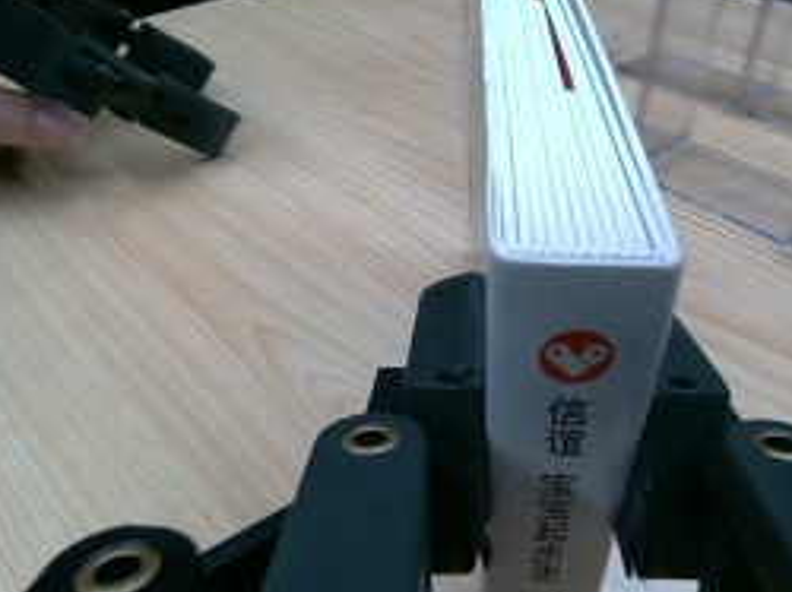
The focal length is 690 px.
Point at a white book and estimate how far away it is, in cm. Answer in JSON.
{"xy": [581, 239], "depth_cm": 6.3}
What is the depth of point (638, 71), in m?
0.403
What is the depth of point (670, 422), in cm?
7.6
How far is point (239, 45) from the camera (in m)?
0.427
